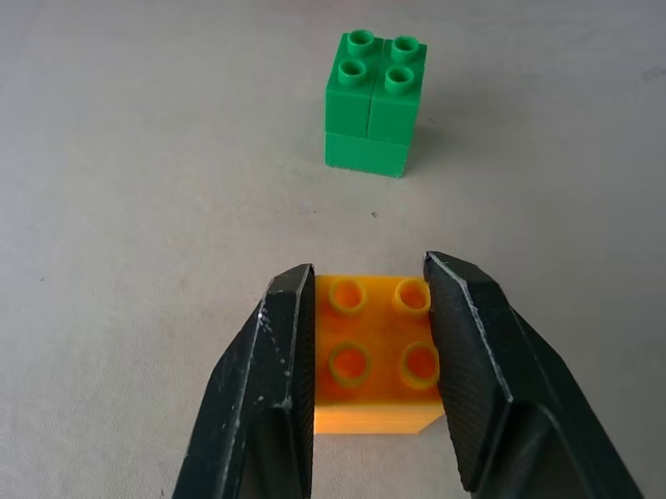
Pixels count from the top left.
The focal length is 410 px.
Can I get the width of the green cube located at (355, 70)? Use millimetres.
15mm.
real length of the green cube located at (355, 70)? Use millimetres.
36mm.
